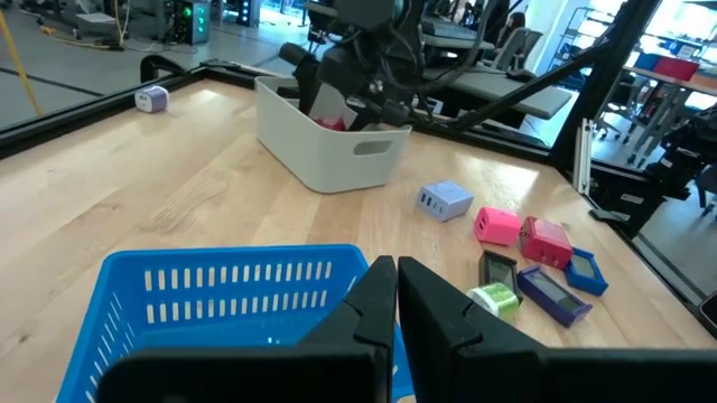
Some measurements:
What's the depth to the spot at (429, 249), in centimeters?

38.7 cm

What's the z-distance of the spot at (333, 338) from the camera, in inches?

2.4 in

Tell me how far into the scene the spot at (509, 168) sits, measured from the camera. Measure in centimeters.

67.4 cm

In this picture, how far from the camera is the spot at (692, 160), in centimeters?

71.0 cm

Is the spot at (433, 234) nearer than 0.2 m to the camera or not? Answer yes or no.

no

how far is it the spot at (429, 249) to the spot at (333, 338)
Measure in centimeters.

33.6 cm

